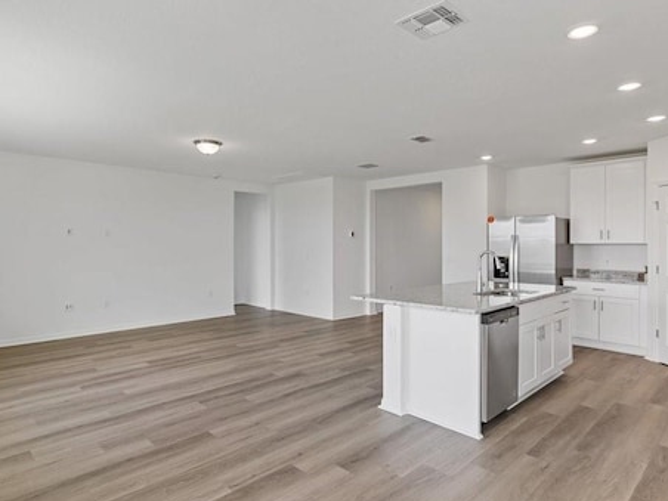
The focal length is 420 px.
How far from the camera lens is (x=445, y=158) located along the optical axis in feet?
20.6

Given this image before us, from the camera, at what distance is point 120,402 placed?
367 centimetres

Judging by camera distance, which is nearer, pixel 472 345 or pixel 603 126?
pixel 472 345

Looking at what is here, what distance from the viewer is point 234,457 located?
9.10ft

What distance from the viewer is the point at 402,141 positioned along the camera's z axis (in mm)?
5125

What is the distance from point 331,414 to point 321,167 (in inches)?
171

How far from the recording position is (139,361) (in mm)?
4956

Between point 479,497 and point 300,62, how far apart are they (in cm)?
287

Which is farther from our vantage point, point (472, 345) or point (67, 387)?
point (67, 387)

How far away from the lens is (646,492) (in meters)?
2.53

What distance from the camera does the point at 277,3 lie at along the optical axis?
2114mm

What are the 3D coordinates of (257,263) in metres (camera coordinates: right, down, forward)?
(-1.75, 0.30, 9.41)

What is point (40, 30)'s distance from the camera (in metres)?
2.31

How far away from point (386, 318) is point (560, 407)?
1.66 m

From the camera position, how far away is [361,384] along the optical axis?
167 inches

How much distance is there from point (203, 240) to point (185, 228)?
1.38ft

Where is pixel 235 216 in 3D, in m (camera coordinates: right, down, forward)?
(-2.36, -0.81, 9.85)

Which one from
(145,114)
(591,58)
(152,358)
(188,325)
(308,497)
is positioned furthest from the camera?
(188,325)

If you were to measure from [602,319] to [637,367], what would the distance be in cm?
87

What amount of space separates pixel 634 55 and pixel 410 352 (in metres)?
2.62

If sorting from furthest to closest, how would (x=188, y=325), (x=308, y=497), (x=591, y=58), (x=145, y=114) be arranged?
(x=188, y=325) → (x=145, y=114) → (x=591, y=58) → (x=308, y=497)

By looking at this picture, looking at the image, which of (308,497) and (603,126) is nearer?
(308,497)

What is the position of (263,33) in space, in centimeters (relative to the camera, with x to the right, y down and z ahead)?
(-42, -127, 241)
